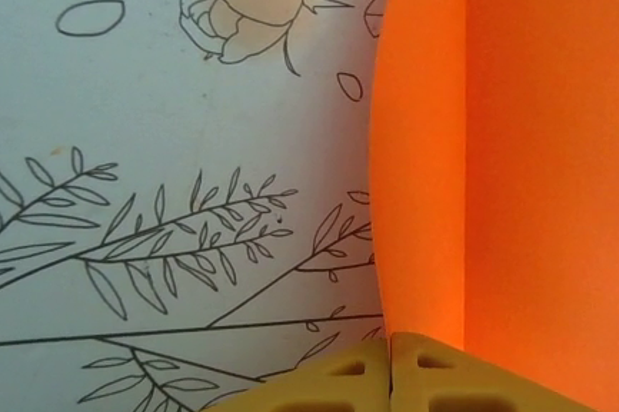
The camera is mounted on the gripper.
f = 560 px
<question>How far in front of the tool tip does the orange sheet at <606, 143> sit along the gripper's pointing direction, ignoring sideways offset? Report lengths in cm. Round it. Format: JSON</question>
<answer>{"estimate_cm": 2}</answer>
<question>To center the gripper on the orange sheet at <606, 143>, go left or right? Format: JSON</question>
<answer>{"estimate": "right"}</answer>
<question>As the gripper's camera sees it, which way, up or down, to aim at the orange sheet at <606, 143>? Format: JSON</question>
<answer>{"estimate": "up"}</answer>
